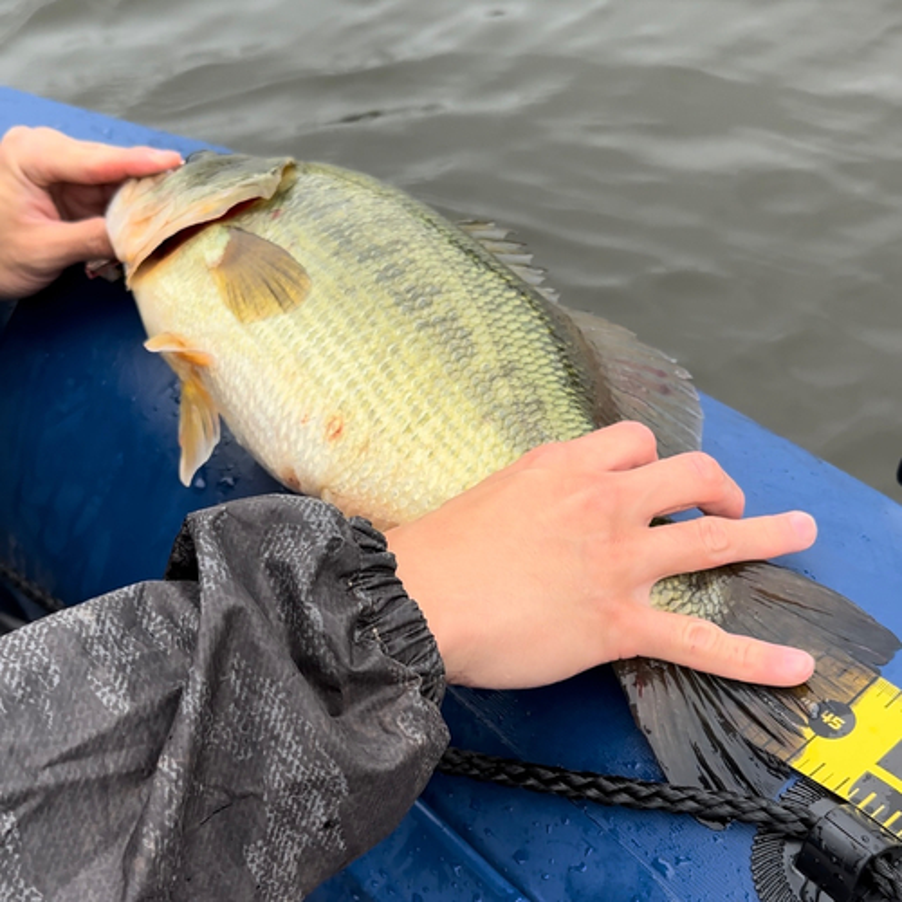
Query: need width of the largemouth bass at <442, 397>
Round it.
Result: Roughly 0.14 metres
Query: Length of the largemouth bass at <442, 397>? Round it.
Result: Roughly 0.42 metres
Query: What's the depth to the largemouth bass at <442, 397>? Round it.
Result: Roughly 0.66 metres
